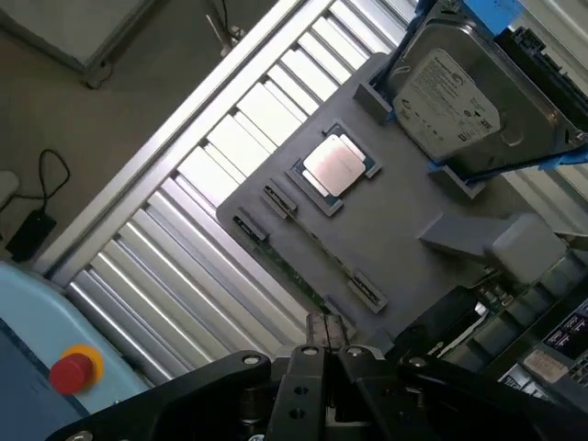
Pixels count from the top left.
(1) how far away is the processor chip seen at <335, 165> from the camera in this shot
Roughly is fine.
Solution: Approximately 30 centimeters
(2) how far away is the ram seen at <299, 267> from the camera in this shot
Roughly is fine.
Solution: Approximately 32 centimeters
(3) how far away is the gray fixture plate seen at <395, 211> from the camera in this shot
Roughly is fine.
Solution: Approximately 32 centimeters
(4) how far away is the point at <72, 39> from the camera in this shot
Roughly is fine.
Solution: Approximately 102 centimeters
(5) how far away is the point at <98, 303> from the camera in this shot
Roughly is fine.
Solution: Approximately 34 centimeters
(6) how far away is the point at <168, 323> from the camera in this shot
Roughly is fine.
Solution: Approximately 34 centimeters
